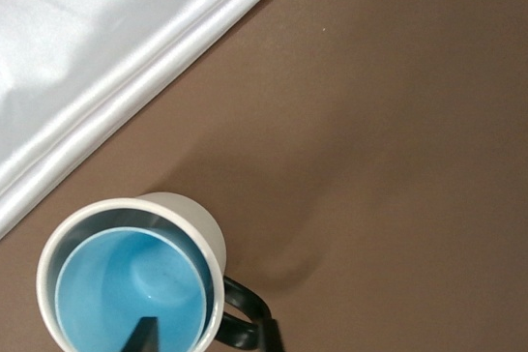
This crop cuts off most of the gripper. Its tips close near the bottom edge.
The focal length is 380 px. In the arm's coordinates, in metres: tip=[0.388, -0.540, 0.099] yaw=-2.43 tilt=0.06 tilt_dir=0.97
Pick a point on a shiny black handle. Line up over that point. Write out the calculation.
Shiny black handle: pixel (238, 333)
Going straight down, the gripper lands at: (212, 332)
Offset right in the picture ≈ 0.011 m
Offset up in the picture ≈ -0.010 m
Picture right, in the arm's axes = (cos(yaw), sin(yaw)) = (cos(-2.43), sin(-2.43)) = (-0.757, -0.653)
Picture up, in the arm's axes = (-sin(yaw), cos(yaw)) = (0.653, -0.757)
Move = offset right × picture right + offset up × picture up = 0.011 × (-0.757, -0.653) + (-0.010) × (0.653, -0.757) = (-0.015, 0.000) m
Goal = tip + move = (0.388, -0.540) + (-0.015, 0.000) = (0.373, -0.540) m
Distance to move = √((-0.015)² + 0.000²) = 0.015 m
Lined up to begin with (within 0.02 m)? 0.015 < 0.02, so yes
